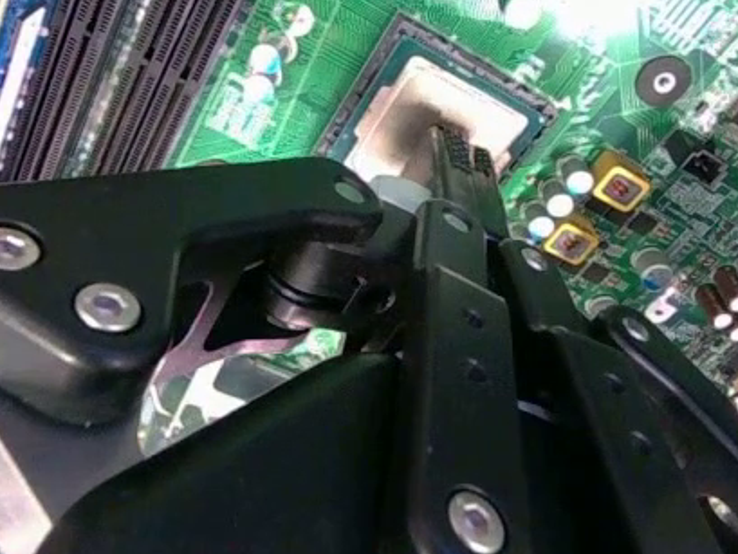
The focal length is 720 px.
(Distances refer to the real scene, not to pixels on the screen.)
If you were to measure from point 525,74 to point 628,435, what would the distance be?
3.68 inches

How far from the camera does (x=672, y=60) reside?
15.1 cm

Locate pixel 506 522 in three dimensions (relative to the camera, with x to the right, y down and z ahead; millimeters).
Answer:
(13, 22, 66)

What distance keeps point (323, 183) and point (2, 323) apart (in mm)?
55

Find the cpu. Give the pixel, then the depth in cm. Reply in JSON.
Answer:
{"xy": [401, 120], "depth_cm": 15.7}

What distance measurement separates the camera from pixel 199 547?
5.9 cm

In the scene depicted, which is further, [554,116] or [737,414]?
[554,116]

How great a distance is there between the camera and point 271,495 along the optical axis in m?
0.066

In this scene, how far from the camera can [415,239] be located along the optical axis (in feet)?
0.375

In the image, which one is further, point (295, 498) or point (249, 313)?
point (249, 313)

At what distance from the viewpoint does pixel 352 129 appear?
0.160 metres

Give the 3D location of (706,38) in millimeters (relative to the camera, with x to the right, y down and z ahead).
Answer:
(73, -51, 147)

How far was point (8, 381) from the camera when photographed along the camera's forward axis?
70 mm

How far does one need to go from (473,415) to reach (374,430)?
0.035 ft

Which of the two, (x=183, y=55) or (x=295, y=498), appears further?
(x=183, y=55)

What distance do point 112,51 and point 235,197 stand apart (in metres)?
0.074

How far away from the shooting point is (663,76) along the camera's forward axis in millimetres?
153

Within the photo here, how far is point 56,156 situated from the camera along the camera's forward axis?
0.165 metres
